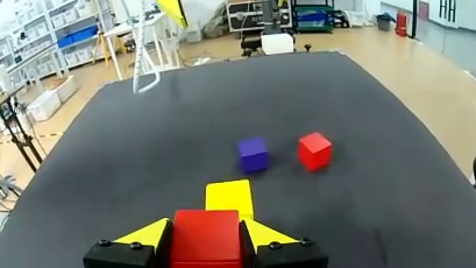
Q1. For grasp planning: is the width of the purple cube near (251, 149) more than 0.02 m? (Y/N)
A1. Y

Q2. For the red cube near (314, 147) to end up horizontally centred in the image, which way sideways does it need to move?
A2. left

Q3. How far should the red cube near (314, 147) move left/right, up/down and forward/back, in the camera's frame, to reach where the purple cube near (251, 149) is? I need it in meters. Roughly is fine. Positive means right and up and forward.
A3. -0.07, +0.00, +0.02

